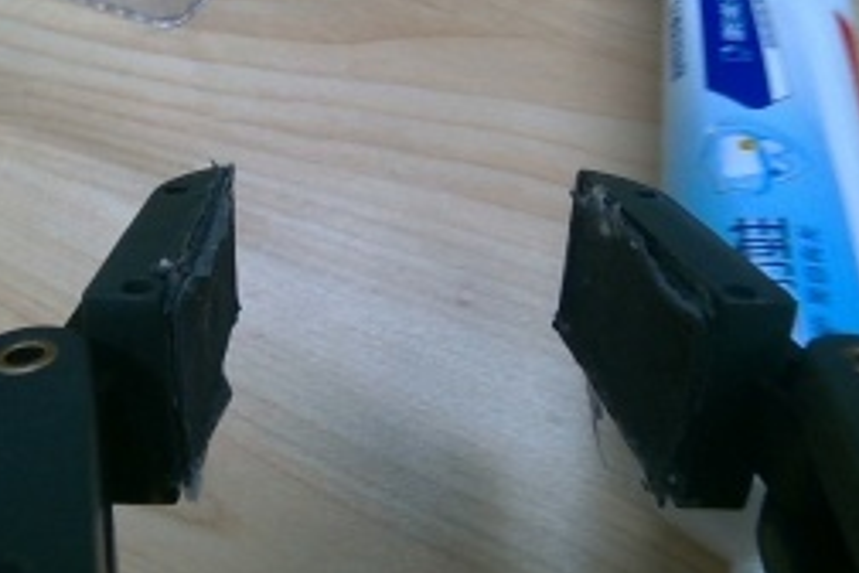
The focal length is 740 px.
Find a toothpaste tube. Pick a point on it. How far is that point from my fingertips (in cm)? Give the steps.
Where the fingertips would meet: pixel (398, 244), depth ≈ 11.2 cm
Toothpaste tube: pixel (768, 158), depth ≈ 12.3 cm
Ahead = object depth - fingertip depth = 12.3 - 11.2 = 1.1 cm
Right of the fingertips ≈ 6.3 cm
Down from the fingertips ≈ -1.4 cm
Straight-line distance = √(ahead² + right² + down²) = √(1.1² + 6.3² + (-1.4)²) = 6.5 cm
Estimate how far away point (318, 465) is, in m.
0.131
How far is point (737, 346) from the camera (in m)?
0.070
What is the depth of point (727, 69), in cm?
13.6
